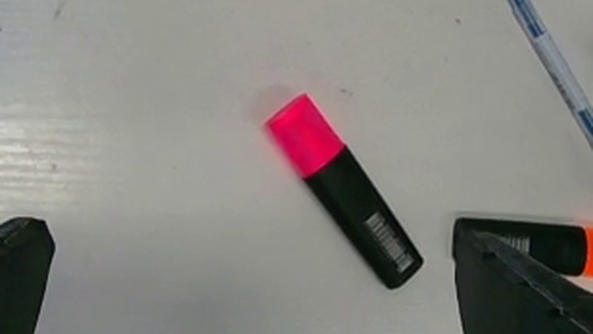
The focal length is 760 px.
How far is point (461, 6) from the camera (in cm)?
40.6
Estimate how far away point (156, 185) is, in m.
0.348
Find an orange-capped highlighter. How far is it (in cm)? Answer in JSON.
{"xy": [570, 250], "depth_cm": 39.7}
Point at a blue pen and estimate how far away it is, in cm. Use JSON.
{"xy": [557, 68], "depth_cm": 42.0}
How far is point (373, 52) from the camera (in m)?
0.387
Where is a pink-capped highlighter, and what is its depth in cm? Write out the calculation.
Position in the image: (302, 131)
Edge pixels: (283, 108), (410, 277)
Size in the image = √((410 - 283)² + (277 - 108)²) = 211 px
Actual size ≈ 10.4 cm
Distance = focal length · actual size / size in the image = 760 · 10.4 / 211 = 37.5 cm
